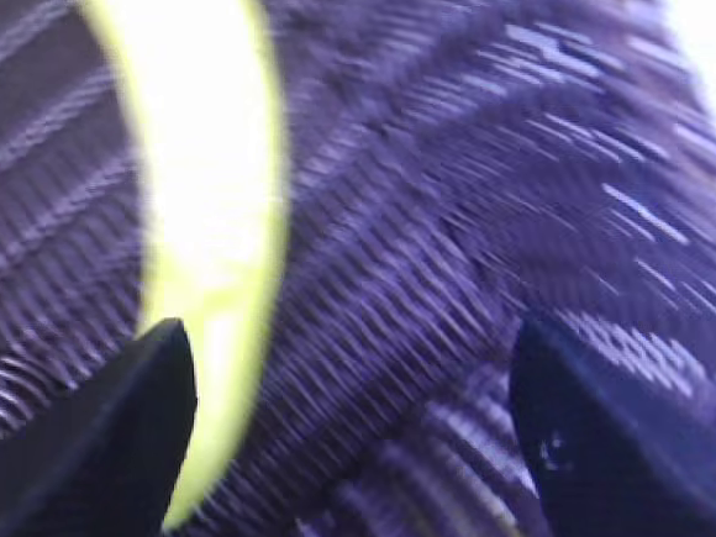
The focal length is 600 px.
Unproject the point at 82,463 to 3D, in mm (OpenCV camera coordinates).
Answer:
(-33, 23, 75)

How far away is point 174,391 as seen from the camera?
4.27 inches

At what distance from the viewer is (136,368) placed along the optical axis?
0.097m

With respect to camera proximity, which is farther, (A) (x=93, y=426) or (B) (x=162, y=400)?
(B) (x=162, y=400)

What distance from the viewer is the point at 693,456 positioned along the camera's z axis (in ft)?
0.242

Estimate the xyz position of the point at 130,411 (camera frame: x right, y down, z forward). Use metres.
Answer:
(-0.033, 0.021, 0.090)

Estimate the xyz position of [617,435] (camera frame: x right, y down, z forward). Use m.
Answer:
(0.034, 0.022, 0.082)

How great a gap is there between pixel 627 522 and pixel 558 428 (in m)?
0.023

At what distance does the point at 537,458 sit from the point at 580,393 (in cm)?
2.4

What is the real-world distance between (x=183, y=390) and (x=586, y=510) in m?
0.071

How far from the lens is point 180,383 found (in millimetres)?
113

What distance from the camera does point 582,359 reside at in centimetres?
10.0

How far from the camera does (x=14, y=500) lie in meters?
0.066

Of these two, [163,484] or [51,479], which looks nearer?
[51,479]

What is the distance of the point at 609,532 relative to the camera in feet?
0.280

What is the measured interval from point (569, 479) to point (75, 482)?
0.237 ft

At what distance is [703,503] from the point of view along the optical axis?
6.4cm

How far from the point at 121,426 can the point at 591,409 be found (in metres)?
0.067

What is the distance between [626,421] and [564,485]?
24 mm

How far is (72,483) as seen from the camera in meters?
0.073

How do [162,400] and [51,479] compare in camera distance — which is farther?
[162,400]
